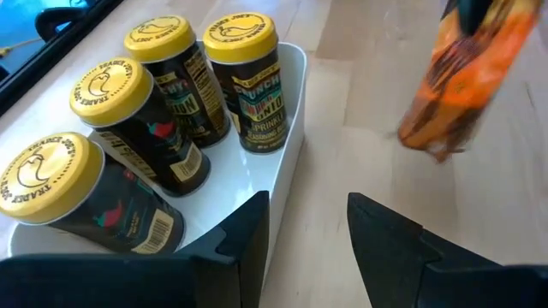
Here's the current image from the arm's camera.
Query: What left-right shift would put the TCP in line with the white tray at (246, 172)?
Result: Just about 37 mm to the left.
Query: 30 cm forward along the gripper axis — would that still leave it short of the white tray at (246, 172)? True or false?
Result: false
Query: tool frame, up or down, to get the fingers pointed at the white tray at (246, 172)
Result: Shift down.
